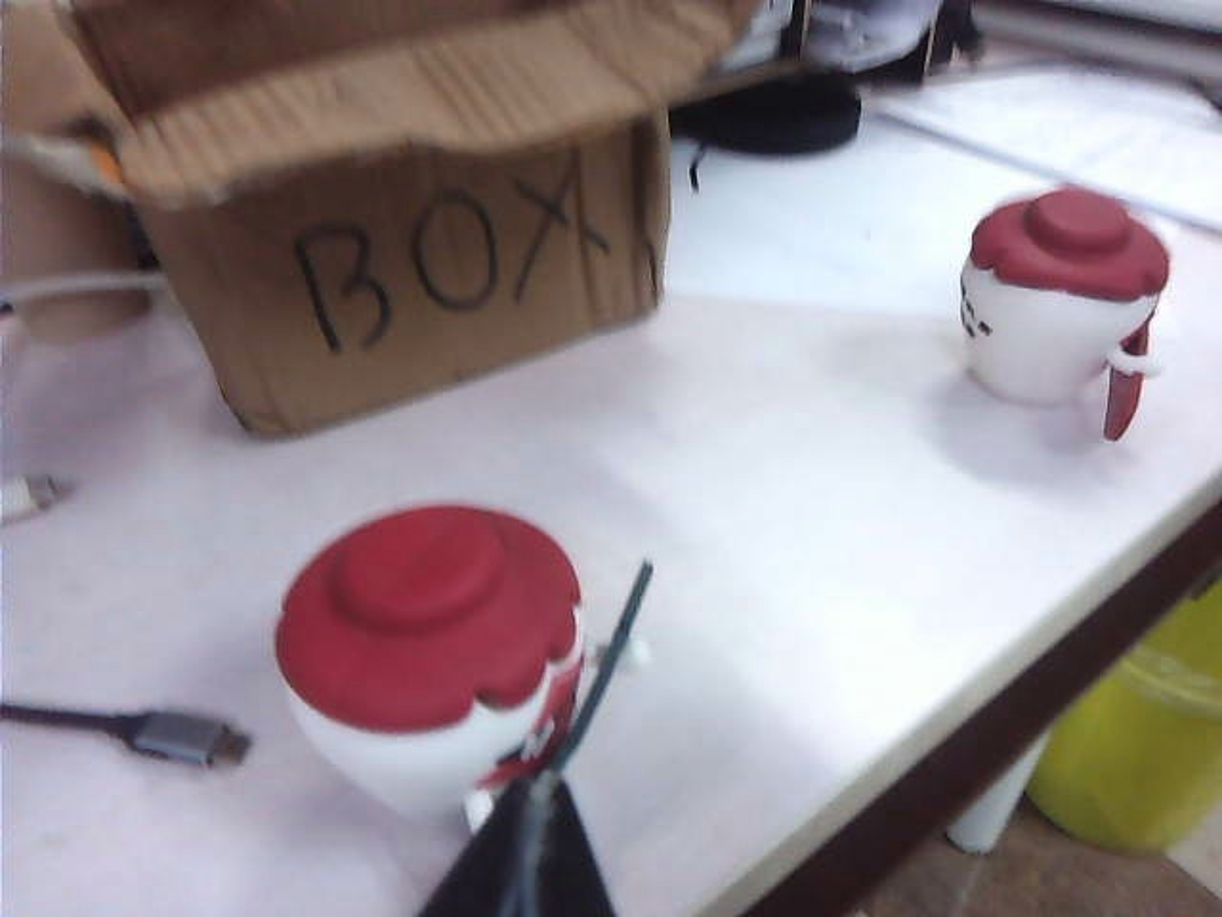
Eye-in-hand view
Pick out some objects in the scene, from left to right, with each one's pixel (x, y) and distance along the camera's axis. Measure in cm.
1. white cable connector: [21, 497], 30.6 cm
2. cardboard box: [352, 207], 30.2 cm
3. red and white jar: [432, 656], 17.2 cm
4. red and white jar: [1060, 289], 29.5 cm
5. yellow-green bucket: [1135, 765], 79.4 cm

